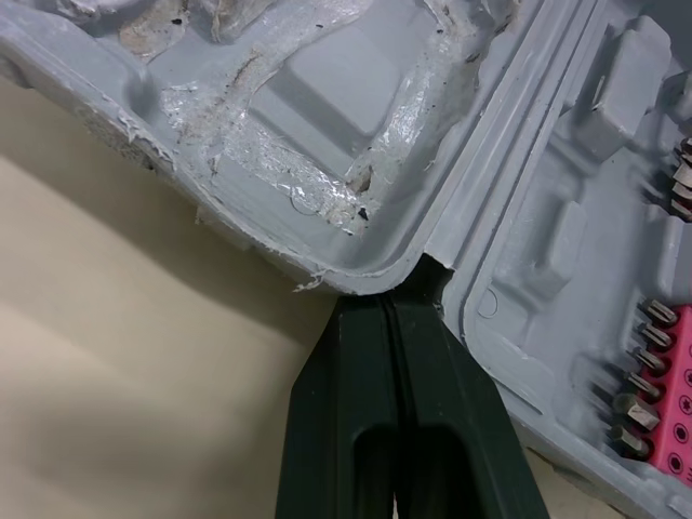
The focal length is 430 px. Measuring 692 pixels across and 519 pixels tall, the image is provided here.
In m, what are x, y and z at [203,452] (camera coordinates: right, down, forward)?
(-0.029, 0.039, 0.086)

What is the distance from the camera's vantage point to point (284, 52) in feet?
0.34

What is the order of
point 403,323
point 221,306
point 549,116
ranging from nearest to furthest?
point 403,323 < point 221,306 < point 549,116

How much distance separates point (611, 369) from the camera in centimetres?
11.9

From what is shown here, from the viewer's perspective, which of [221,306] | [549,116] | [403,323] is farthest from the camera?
[549,116]

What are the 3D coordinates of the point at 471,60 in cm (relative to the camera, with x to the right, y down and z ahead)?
(3.8, -6.0, 12.5)

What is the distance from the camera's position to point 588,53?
5.51 inches

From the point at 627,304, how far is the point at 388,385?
0.336 ft

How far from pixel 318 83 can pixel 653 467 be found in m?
0.13

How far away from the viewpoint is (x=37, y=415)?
0.259 ft

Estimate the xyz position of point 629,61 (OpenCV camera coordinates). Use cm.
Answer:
(10.0, -7.0, 14.6)

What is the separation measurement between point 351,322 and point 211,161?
48 mm

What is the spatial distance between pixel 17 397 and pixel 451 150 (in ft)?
0.34

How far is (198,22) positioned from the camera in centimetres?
9.9

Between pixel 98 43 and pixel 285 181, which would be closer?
pixel 98 43

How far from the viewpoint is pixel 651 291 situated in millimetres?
129

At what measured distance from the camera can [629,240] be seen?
5.23 inches

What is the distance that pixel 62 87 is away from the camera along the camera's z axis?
65 mm

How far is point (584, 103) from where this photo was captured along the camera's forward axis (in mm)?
136

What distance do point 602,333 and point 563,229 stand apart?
0.104ft

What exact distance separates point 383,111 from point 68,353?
9.2 centimetres

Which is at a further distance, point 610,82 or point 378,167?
point 610,82

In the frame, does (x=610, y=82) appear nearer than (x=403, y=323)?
No
